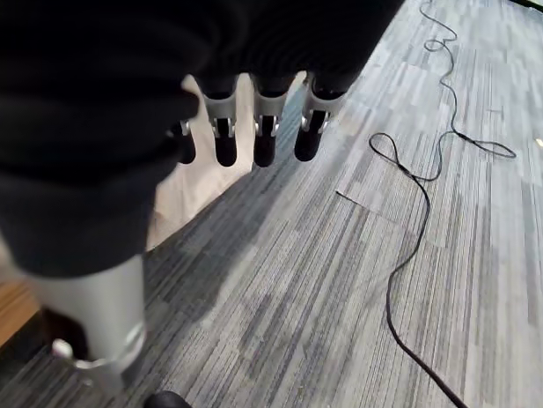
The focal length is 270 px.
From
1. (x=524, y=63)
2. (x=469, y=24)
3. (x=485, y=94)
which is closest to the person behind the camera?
(x=485, y=94)

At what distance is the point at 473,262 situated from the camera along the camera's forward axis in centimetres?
72.7

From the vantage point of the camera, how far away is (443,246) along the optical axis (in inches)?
29.19

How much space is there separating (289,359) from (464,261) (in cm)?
52.8

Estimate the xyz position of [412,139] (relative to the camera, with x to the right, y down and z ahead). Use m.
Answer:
(0.489, -0.221, 0.998)

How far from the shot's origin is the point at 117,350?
92mm

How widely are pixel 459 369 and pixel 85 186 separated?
0.731m

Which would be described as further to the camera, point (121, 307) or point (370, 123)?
point (370, 123)

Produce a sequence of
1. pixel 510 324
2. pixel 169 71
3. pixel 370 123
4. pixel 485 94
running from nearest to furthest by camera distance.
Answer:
1. pixel 169 71
2. pixel 510 324
3. pixel 370 123
4. pixel 485 94

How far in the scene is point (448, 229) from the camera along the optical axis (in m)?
0.780

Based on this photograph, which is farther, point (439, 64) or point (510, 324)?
point (439, 64)

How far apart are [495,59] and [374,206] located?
1377 mm

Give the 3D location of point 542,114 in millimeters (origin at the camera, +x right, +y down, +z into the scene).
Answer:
(1171, -386, 1250)

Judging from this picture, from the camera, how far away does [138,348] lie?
100mm

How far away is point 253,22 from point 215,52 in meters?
0.012

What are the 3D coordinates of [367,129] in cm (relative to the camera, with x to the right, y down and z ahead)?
(33.3, -25.9, 99.5)

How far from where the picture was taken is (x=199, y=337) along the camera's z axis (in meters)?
0.505

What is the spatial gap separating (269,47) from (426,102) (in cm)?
128.6

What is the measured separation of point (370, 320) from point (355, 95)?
2.802 ft

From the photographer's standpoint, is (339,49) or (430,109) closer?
(339,49)

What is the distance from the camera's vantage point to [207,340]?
504mm

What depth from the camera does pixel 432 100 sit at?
116.8 centimetres

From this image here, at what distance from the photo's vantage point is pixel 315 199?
0.765 meters
